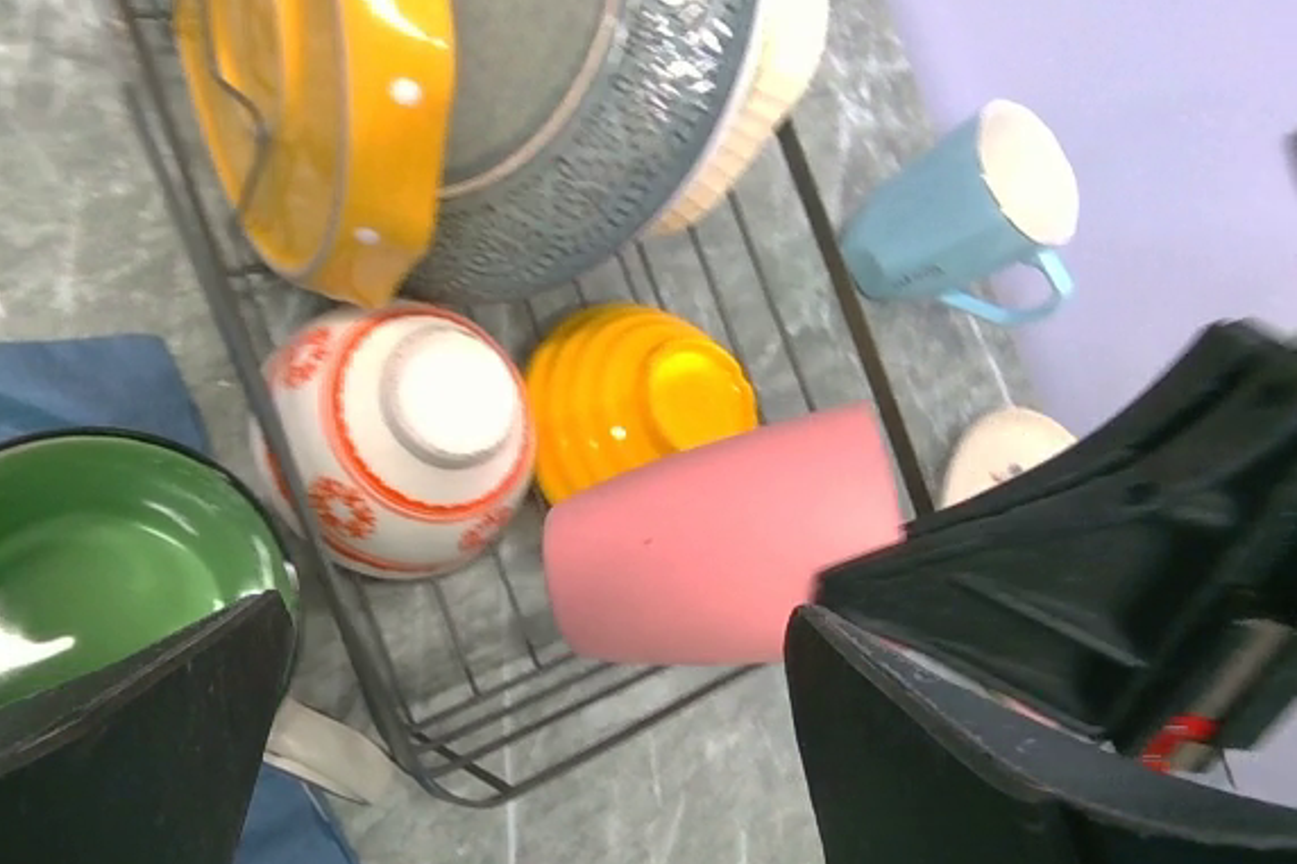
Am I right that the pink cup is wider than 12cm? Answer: no
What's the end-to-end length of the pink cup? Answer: 10.8cm
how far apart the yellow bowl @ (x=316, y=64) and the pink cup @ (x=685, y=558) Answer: 17.4cm
